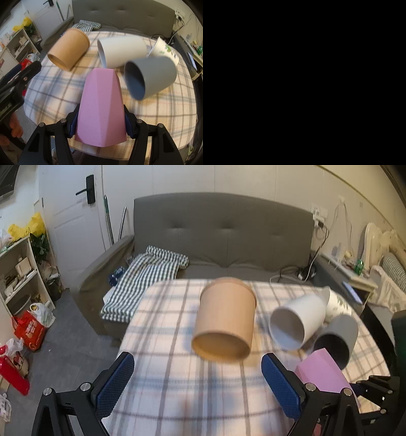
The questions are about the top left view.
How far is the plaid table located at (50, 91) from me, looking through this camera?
~0.172 meters
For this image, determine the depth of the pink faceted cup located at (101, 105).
~0.082 meters
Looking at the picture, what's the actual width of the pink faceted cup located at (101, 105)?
~0.053 meters
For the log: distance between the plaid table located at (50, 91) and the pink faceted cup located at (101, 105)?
~0.159 meters
